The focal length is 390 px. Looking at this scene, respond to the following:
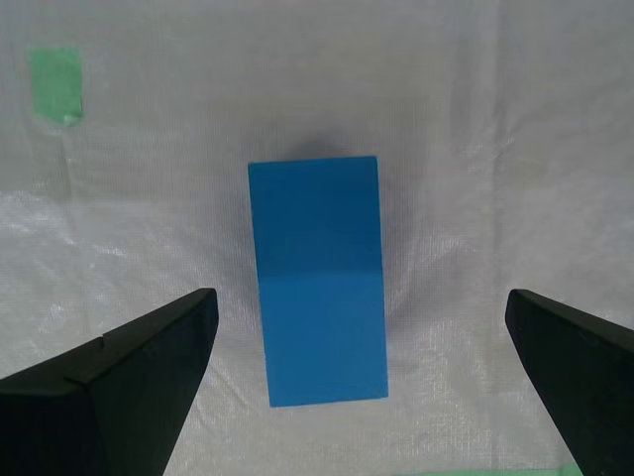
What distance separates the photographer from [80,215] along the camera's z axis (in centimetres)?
15.2

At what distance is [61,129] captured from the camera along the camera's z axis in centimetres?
14.8

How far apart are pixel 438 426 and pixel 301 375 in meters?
0.08

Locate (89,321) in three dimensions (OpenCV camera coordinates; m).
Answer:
(-0.096, 0.033, 0.158)

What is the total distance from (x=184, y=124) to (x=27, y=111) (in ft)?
0.20

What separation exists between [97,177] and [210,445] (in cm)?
12.0

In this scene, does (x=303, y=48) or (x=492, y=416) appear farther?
(x=492, y=416)

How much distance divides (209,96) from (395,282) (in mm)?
103

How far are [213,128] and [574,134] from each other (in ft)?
0.47

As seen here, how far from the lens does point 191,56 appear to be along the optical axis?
0.479ft

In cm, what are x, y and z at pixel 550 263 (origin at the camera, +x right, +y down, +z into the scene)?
(9.4, 0.9, 16.2)

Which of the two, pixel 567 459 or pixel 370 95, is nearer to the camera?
pixel 370 95

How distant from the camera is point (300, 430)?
0.17 m

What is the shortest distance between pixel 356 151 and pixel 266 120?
0.119ft

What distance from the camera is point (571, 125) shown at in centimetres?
15.5

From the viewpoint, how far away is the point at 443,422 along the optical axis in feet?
0.55

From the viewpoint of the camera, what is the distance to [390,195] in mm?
155

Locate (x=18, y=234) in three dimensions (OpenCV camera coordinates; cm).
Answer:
(-12.1, -0.3, 15.3)

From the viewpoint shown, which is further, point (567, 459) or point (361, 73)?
point (567, 459)

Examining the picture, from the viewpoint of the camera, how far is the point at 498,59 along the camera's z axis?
0.15 metres

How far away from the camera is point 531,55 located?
0.494ft
